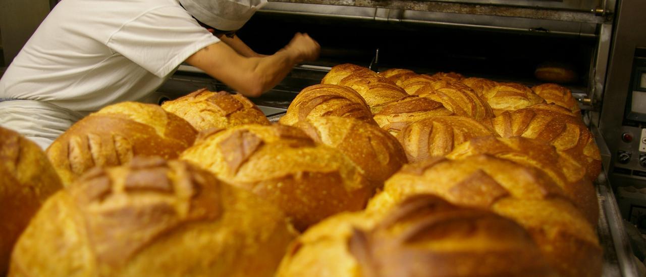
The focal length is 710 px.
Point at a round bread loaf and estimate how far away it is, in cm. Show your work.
Position in the image: (284, 171)
Opposite edges: (197, 142), (367, 198)
Span in pixels = √((367 − 197)² + (198 − 142)²) = 179 px
Physical span ≈ 28.0 cm
Depth = focal length × physical span ÷ span in pixels = 710 × 28.0 ÷ 179 = 111.1 cm
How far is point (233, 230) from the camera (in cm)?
93.8
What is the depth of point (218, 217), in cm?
93.8
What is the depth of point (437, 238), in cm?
88.2
